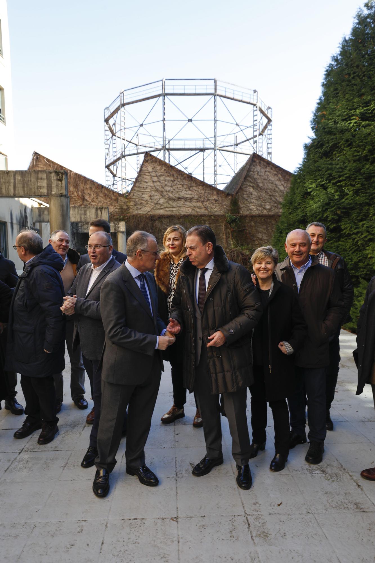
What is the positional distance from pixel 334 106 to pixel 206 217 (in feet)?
33.8

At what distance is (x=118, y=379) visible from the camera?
3.21 metres

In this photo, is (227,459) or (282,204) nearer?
(227,459)

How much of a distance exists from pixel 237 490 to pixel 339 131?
8417 mm

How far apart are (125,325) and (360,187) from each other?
7525mm

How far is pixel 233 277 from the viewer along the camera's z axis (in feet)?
11.0

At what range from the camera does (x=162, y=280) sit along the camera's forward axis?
4.55 meters

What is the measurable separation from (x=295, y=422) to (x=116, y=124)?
27.0 metres

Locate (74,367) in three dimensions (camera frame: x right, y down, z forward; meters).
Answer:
(-1.43, 1.09, 5.12)

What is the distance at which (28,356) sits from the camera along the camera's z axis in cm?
410

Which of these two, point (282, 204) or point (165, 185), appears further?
point (165, 185)

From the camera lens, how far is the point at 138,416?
3.48 metres

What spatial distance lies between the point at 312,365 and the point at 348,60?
27.6 ft

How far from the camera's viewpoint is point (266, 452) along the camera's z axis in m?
3.96

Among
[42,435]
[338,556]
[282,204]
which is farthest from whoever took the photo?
[282,204]

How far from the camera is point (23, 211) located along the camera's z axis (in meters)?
17.5

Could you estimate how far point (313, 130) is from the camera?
1002cm

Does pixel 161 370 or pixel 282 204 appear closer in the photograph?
pixel 161 370

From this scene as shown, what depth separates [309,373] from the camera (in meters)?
3.77

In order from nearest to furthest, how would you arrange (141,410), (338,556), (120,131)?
(338,556) → (141,410) → (120,131)

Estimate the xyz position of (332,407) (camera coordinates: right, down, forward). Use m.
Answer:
(1.83, 1.58, 5.11)

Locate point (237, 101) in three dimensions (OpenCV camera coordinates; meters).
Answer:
(3.39, -12.16, 27.45)

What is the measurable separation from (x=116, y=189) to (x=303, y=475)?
25498mm
